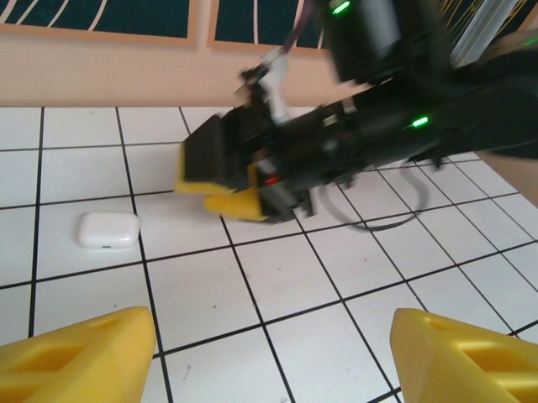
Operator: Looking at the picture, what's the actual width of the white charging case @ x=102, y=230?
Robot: About 4.0 cm across.
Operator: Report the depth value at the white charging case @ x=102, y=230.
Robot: The white charging case @ x=102, y=230 sits about 34.8 cm away.
